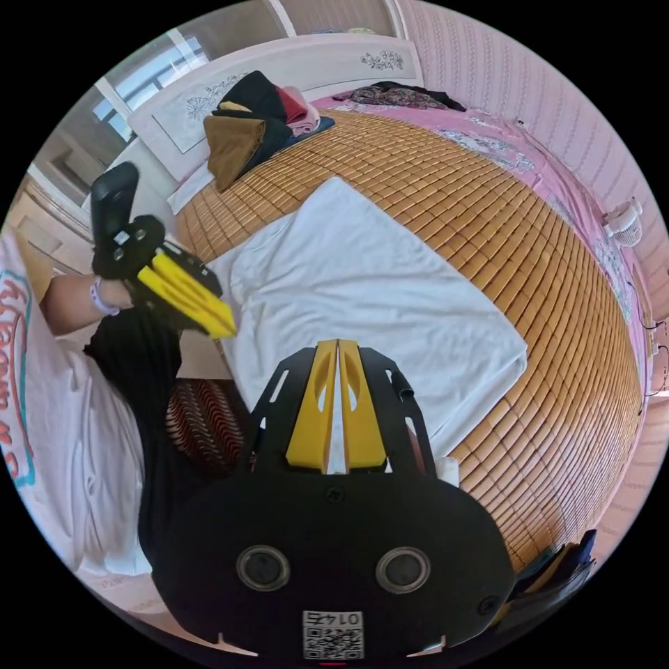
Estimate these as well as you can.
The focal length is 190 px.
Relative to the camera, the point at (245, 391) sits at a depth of 0.25 m.
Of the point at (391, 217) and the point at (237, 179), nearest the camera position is the point at (391, 217).
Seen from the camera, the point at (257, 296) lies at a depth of 0.27 m.
